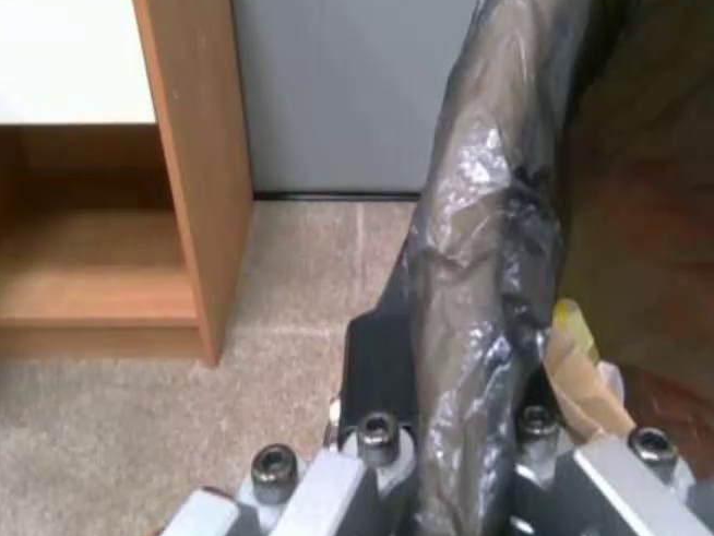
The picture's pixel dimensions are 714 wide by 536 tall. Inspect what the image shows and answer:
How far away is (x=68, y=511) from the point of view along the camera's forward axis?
601mm

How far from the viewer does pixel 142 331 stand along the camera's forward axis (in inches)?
28.24

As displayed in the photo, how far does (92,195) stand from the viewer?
86.5cm

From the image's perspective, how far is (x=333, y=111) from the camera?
0.890m

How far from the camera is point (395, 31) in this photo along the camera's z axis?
81.9cm

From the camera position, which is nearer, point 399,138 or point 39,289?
point 39,289

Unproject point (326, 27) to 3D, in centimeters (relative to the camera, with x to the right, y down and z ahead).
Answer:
(-4.7, -27.6, 82.3)

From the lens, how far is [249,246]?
89.6 centimetres

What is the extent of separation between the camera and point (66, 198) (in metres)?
0.860

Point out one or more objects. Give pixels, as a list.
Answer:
- crinkled liner (486, 213)

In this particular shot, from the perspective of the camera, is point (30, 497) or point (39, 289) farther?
point (39, 289)

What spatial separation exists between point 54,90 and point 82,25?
66mm

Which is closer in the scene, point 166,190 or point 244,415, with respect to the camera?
point 244,415

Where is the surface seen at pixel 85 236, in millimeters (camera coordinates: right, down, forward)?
(-402, -35, 801)

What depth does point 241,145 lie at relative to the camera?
873 mm

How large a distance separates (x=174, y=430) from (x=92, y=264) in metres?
0.233

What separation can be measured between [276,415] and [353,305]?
0.621 feet

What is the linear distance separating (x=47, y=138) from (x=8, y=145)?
0.060 metres
